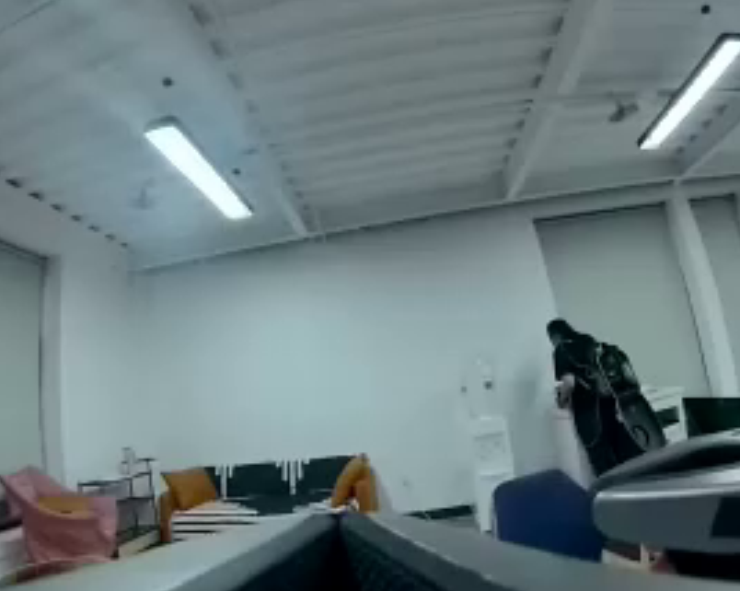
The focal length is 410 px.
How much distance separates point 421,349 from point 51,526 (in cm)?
316.3

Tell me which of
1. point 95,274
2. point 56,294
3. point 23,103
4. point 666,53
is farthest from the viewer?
point 95,274

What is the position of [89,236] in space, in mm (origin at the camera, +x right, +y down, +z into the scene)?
(-2614, -582, 3400)

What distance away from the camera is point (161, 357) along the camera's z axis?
387.6cm

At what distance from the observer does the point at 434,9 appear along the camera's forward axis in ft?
6.197

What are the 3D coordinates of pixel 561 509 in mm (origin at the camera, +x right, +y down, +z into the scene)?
(620, 674, 1178)

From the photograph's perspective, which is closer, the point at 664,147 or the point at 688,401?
the point at 688,401

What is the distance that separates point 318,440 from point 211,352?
136.6cm

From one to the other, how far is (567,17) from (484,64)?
553mm

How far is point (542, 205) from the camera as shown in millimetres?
4026

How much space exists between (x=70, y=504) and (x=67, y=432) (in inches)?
28.07

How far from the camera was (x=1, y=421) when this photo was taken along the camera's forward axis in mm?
2332

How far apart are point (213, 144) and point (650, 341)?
4.300 m

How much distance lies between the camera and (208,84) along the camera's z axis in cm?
187.4

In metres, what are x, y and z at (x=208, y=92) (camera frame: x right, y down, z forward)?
(-0.812, -1.052, 1.927)

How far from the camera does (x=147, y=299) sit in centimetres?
404.8

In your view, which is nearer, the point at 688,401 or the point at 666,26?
the point at 666,26

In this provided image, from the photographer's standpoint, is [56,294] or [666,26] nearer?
[666,26]

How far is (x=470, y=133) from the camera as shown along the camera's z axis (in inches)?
120.26

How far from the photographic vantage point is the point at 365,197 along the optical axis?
12.573ft

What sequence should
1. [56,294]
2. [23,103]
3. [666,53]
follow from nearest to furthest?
1. [23,103]
2. [666,53]
3. [56,294]

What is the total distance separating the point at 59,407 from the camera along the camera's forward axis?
108.39 inches

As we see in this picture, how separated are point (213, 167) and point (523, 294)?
9.478 ft
